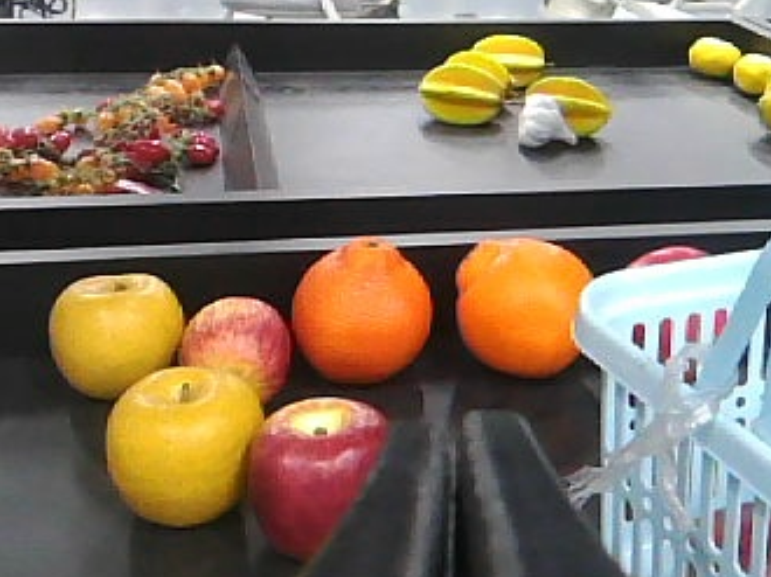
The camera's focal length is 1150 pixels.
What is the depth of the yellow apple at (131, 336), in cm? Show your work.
True size ≈ 7.8 cm
Endpoints: (50, 336), (181, 336)
Apparent size = 181 - 50 = 131 px
Depth = focal length · true size / apparent size = 1150 · 7.8 / 131 = 68.5 cm
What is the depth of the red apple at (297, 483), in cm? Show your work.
True size ≈ 7.9 cm
Endpoints: (269, 537), (344, 397)
Apparent size = √((344 - 269)² + (537 - 397)²) = 159 px
Depth = focal length · true size / apparent size = 1150 · 7.9 / 159 = 57.1 cm
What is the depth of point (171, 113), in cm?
130.2
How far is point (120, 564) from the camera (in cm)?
58.2
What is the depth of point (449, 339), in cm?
82.7
